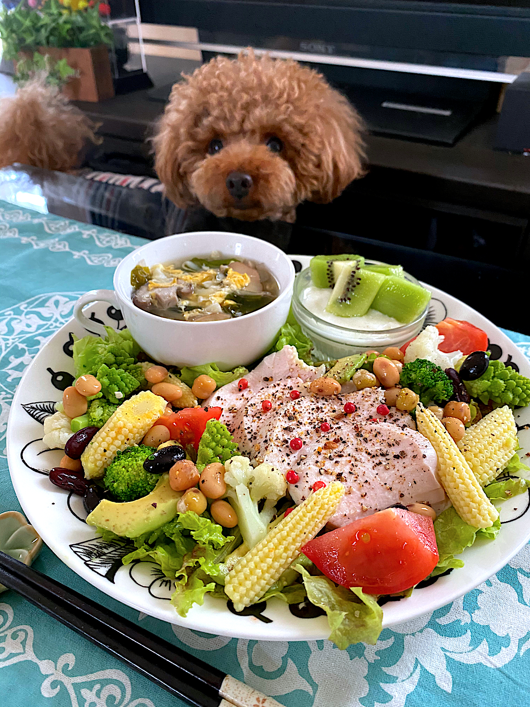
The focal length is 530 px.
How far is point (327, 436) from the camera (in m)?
0.262
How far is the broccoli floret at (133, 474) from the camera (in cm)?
24.8
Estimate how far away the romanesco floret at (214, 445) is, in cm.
26.1
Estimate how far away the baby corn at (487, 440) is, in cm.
26.2
